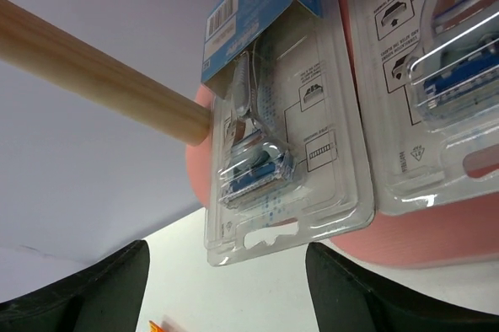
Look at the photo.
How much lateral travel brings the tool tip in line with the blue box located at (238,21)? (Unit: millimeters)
10 mm right

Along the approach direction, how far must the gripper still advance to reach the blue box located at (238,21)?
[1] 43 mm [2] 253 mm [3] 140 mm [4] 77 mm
[3] 140 mm

